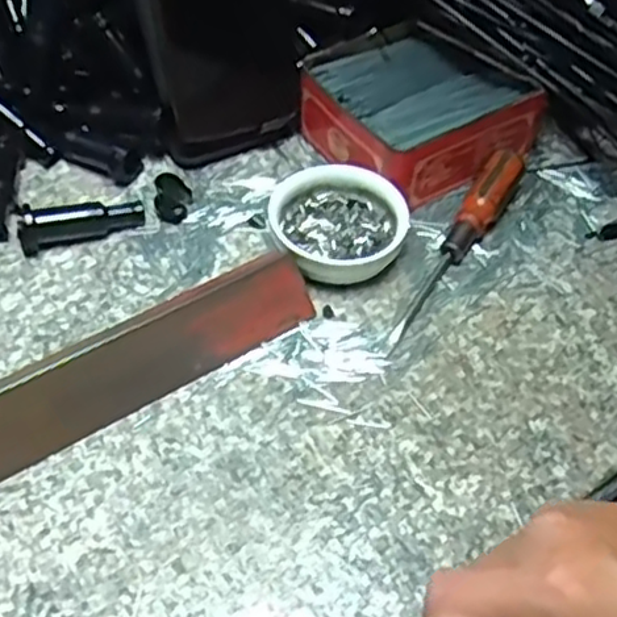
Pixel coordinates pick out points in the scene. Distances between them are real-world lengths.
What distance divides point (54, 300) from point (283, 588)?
0.633 ft

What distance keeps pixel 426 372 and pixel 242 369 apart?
0.298 feet

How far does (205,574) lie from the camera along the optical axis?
13.22 inches

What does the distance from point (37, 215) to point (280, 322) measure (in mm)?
141

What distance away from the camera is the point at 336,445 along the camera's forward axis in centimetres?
37.7

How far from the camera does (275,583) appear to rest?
1.095 ft

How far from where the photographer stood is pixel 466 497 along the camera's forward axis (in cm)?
36.2

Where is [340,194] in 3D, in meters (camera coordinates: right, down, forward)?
(0.018, -0.065, 0.469)

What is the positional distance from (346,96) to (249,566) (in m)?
0.28

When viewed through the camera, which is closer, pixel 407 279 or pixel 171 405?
pixel 171 405

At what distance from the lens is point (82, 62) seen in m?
0.51

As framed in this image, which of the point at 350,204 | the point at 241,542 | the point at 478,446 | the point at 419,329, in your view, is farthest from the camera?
the point at 350,204

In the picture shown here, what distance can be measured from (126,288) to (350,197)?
13.5 centimetres

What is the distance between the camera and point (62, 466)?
1.200ft

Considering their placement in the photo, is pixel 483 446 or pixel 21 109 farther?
pixel 21 109

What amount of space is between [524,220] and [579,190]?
1.97 inches

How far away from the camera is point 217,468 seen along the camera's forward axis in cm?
36.7

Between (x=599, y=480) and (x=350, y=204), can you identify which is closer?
(x=599, y=480)

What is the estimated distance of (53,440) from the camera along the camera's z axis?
0.37m

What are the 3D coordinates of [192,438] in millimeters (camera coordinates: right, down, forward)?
(-53, 59, 376)

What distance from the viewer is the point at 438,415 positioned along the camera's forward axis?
1.279 ft

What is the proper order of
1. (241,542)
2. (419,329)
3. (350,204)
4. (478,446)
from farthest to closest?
(350,204) > (419,329) > (478,446) > (241,542)

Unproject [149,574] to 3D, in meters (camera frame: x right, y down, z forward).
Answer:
(-0.065, 0.108, 0.335)
